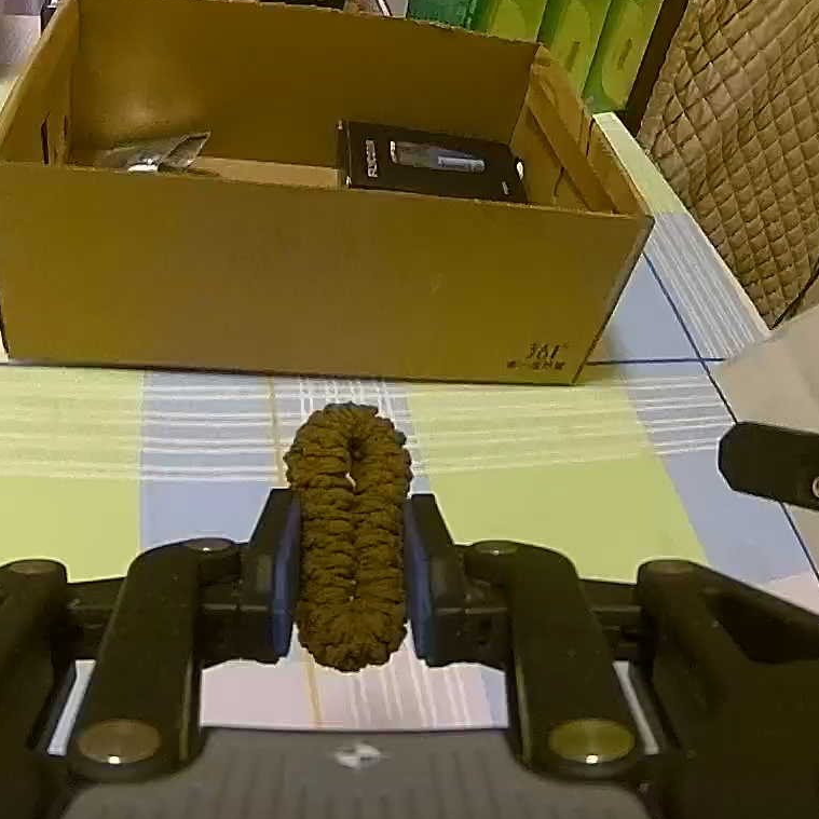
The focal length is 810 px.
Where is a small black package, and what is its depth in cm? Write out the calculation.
Location: (431, 162)
Edges: (340, 154), (520, 171)
Size in pixels = √((520 - 340)² + (171 - 154)²) = 181 px
Actual size ≈ 13.1 cm
Depth = focal length · actual size / size in pixels = 810 · 13.1 / 181 = 58.6 cm
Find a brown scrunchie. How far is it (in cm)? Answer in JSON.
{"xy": [352, 534], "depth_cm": 15.2}
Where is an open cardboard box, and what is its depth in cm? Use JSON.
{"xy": [314, 281], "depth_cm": 39.9}
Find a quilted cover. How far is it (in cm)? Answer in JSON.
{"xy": [770, 119], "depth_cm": 88.4}
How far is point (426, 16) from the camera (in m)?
0.664
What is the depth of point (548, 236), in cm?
39.6
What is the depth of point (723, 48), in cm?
81.2
